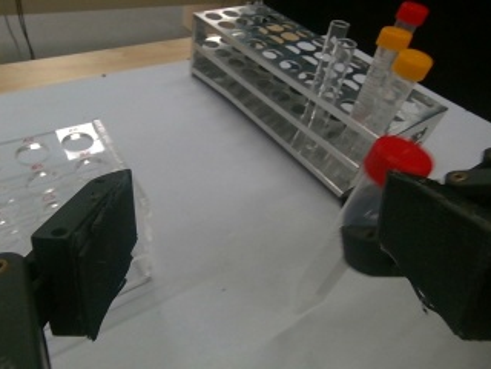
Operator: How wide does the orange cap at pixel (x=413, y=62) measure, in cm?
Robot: 2 cm
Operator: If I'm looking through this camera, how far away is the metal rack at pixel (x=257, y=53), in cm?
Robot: 30 cm
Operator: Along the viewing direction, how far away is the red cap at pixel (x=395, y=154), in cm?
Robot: 10 cm
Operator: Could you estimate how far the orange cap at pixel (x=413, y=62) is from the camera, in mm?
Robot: 203 mm
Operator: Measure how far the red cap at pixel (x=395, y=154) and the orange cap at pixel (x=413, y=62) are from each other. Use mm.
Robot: 138 mm
